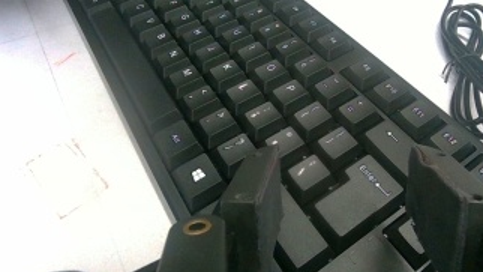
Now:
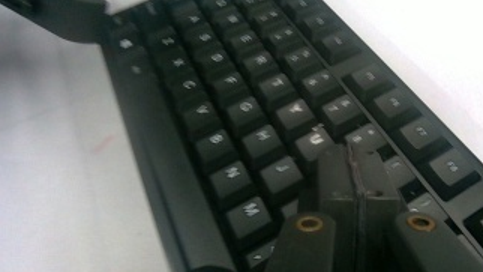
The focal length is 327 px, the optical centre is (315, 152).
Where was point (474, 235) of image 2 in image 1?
[345, 78]
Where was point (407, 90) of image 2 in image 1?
[305, 4]
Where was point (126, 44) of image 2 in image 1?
out of view
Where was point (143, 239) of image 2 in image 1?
[102, 113]
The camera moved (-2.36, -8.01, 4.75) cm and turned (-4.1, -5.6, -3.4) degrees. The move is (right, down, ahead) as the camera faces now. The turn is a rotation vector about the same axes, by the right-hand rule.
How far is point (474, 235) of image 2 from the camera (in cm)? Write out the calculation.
Match in image 1: (345, 78)
Lens distortion: small
With the camera's turn undone = (345, 78) rotated by (4.1, 5.6, 3.4) degrees = (384, 55)
Shift in y = 55 - 235 = -180 px
Pixels from centre = 55 - 152 = -97 px
Depth = (focal length · move down - pixels from centre · move ahead) / shift = (327 · (-8.01) - (-97) · 4.75) / (-180) = (-2619.27 - (-460.75)) / (-180) = -2158.52 / (-180) = 12.0 cm
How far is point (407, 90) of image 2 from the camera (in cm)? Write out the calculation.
Match in image 1: (305, 4)
Lens distortion: small
With the camera's turn undone = (305, 4) rotated by (4.1, 5.6, 3.4) degrees = (347, -25)
Shift in y = -25 - 90 = -115 px
Pixels from centre = -25 - 152 = -177 px
Depth = (focal length · move down - pixels from centre · move ahead) / shift = (327 · (-8.01) - (-177) · 4.75) / (-115) = (-2619.27 - (-840.75)) / (-115) = -1778.52 / (-115) = 15.5 cm
